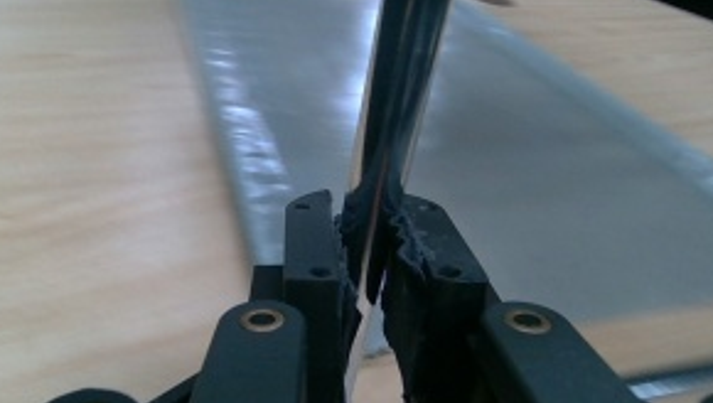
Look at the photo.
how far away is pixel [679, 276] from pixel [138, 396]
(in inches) approximately 8.7 inches
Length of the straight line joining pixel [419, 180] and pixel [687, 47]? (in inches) approximately 16.4 inches
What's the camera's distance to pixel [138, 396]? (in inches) approximately 5.7 inches
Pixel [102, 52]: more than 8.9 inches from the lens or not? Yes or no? yes
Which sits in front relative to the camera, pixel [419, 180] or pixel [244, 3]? pixel [419, 180]
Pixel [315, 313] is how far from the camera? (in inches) approximately 3.0 inches
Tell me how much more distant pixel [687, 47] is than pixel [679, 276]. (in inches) approximately 12.0 inches
